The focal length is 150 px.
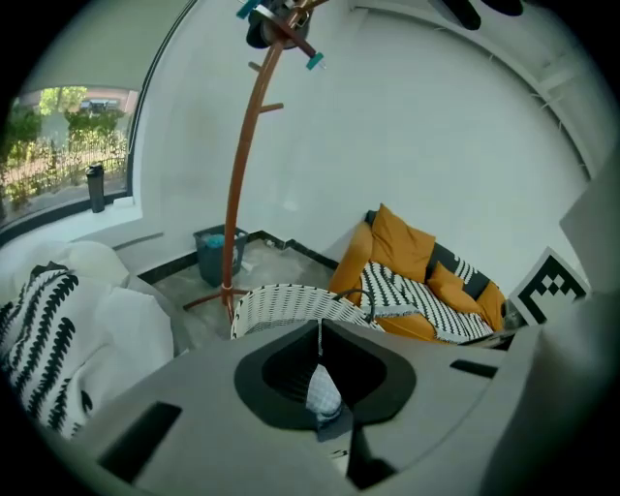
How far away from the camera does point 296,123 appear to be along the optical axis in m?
0.941

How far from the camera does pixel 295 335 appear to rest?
0.077 meters

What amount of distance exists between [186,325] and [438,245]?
154.8 cm

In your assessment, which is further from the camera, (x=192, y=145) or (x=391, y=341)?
(x=192, y=145)

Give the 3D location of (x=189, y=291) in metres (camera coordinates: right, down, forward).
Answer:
(-0.662, 0.237, 0.622)

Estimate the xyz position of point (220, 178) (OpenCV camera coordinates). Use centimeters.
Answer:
(-51.9, -37.8, 68.9)

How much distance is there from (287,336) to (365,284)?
1.979 feet

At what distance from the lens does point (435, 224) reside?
0.895 metres

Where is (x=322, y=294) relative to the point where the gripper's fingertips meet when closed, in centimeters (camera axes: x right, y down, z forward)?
(1.7, 9.0, 31.8)

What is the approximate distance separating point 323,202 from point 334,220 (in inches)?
6.54

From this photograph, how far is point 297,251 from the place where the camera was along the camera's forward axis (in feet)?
4.376

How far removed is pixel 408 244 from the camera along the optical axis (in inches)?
31.88

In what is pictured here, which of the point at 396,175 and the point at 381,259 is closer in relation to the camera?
the point at 381,259

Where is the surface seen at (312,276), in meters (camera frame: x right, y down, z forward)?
(-0.011, 0.230, 1.103)

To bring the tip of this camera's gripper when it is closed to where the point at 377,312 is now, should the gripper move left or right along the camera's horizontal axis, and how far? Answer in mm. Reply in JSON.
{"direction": "right", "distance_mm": 255}

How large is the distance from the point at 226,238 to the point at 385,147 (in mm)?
1127

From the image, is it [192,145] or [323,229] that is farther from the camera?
[323,229]

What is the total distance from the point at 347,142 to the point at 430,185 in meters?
0.679

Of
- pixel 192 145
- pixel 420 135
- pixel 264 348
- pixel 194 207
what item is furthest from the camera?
pixel 420 135

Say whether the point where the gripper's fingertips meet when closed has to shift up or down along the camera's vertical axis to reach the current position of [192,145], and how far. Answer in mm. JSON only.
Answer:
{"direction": "up", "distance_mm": 506}

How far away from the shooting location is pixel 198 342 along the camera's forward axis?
45.2 cm

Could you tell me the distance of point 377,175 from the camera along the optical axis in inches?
37.02

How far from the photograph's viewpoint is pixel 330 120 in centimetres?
91.0

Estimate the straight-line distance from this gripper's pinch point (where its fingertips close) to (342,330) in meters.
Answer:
0.028

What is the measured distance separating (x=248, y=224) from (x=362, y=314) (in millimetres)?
1018

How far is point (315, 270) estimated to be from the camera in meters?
1.175

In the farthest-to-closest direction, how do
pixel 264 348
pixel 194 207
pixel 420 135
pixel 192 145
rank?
pixel 420 135 > pixel 194 207 > pixel 192 145 > pixel 264 348
